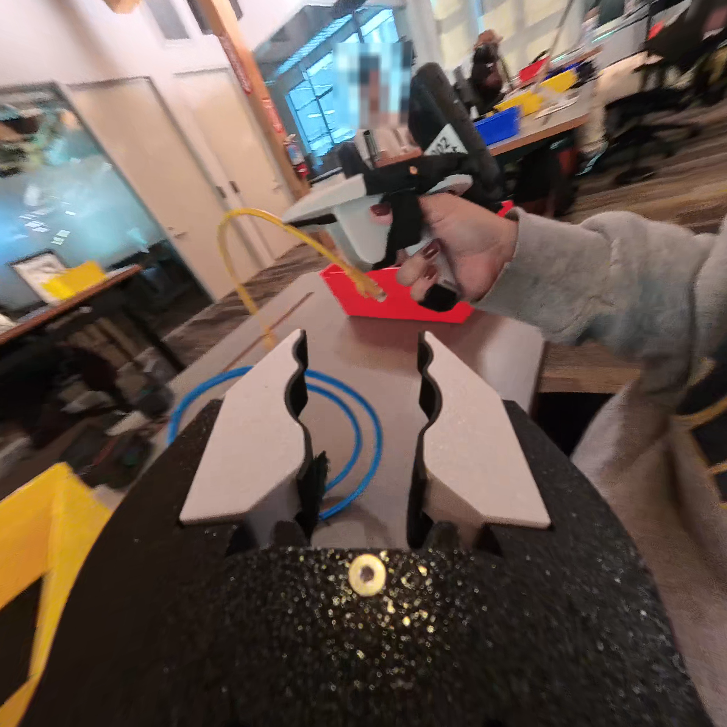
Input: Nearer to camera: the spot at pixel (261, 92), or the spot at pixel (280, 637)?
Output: Pretty sure it's the spot at pixel (280, 637).
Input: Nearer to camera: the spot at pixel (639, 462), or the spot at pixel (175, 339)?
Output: Pretty sure it's the spot at pixel (639, 462).
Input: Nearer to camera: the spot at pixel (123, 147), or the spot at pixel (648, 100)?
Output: Pretty sure it's the spot at pixel (648, 100).
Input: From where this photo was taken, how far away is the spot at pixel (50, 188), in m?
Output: Roughly 2.90m from the viewpoint.
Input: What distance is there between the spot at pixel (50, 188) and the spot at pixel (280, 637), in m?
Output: approx 4.46m
